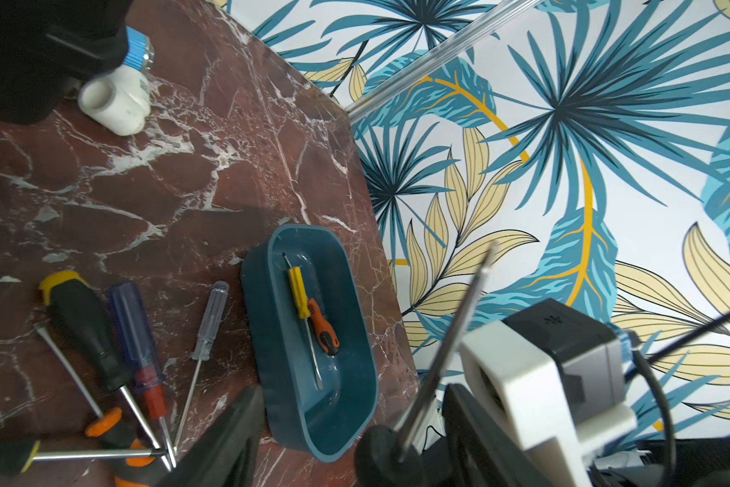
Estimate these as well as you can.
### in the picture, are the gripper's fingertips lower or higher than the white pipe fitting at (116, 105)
Lower

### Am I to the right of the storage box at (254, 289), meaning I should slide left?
Yes

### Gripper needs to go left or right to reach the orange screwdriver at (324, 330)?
Left

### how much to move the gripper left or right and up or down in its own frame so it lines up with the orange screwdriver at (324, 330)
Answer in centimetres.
4 centimetres left and 21 centimetres down

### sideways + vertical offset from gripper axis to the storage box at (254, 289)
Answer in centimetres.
11 centimetres left and 10 centimetres down

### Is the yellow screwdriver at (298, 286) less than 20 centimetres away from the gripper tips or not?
No

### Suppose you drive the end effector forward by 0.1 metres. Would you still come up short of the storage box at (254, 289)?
Yes

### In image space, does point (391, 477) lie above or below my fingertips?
Below

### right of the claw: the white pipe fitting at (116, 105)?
No

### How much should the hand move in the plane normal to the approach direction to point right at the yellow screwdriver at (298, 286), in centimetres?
7 centimetres left and 15 centimetres down

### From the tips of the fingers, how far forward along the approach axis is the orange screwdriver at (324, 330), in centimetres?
~25 centimetres

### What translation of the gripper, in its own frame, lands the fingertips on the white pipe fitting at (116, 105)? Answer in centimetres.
20 centimetres left, 7 centimetres up and 20 centimetres forward

